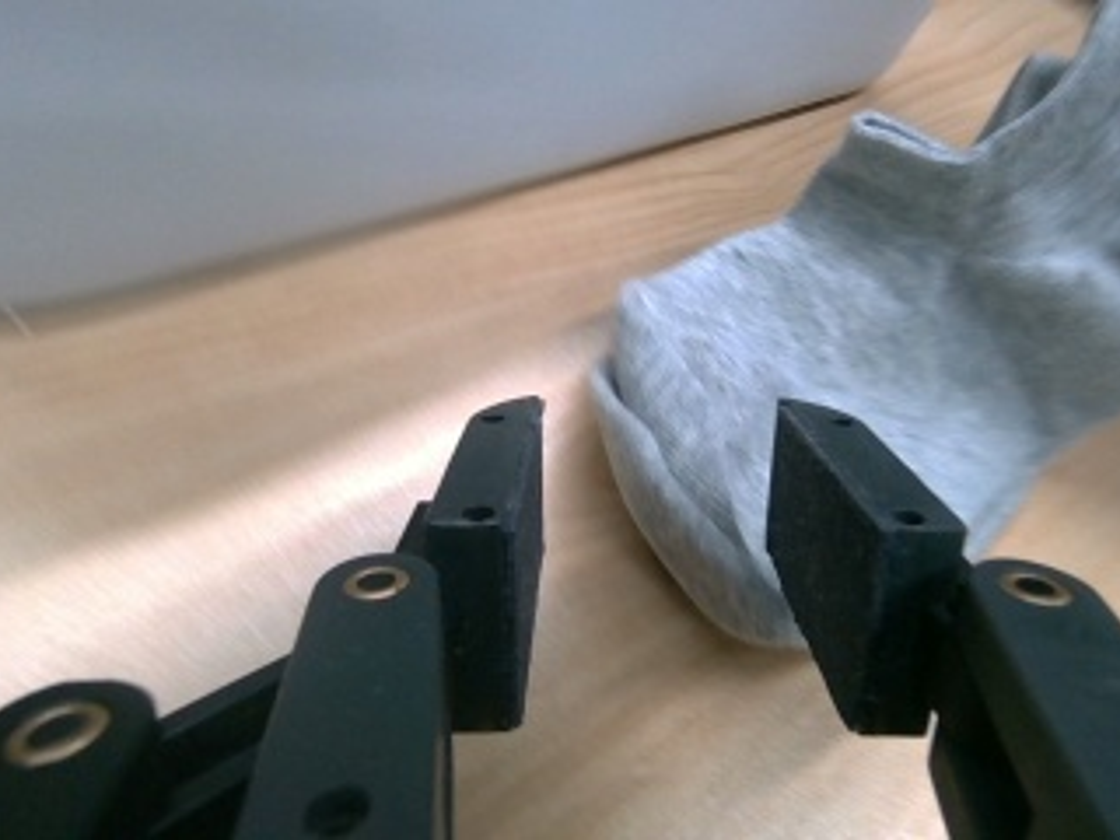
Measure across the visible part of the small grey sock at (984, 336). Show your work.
True size ≈ 7.8 cm
Edges: (843, 146), (1062, 441)
Size in the image = sqrt((1062 - 843)^2 + (441 - 146)^2) = 367 px
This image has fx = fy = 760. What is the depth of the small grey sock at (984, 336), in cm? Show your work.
Depth = focal length * true size / size in the image = 760 * 7.8 / 367 = 16.2 cm
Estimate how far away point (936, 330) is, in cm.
16.0
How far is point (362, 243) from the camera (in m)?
0.155
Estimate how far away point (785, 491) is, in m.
0.094
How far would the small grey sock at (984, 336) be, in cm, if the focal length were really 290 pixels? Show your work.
Depth = focal length * true size / size in the image = 290 * 7.8 / 367 = 6.2 cm
